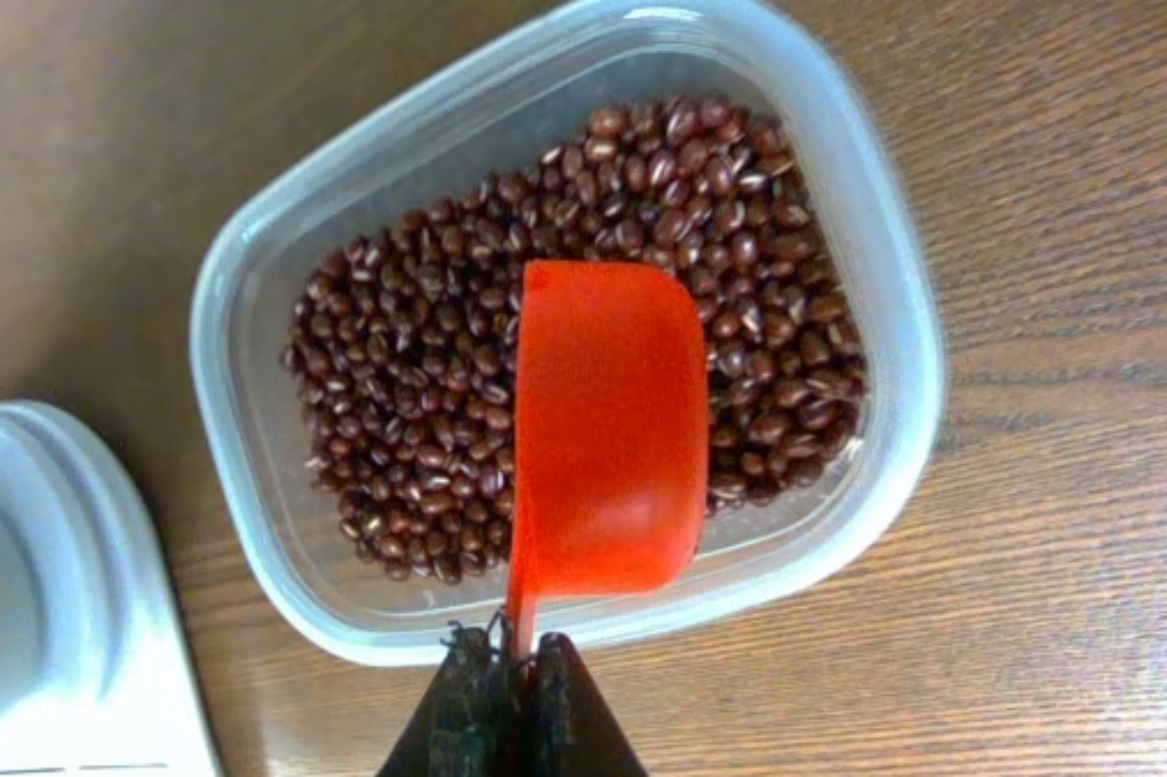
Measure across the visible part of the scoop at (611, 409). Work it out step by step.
True size ≈ 4.8 cm
Edge pixels: (605, 594), (617, 265)
Size in the image = sqrt((617 - 605)^2 + (594 - 265)^2) = 329 px
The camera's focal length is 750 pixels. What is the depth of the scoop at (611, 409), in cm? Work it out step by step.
Distance = focal length * true size / size in the image = 750 * 4.8 / 329 = 10.9 cm
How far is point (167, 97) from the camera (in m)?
0.294
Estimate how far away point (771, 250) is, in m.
0.152
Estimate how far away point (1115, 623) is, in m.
0.169
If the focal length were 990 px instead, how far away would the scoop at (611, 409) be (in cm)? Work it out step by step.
Distance = focal length * true size / size in the image = 990 * 4.8 / 329 = 14.4 cm
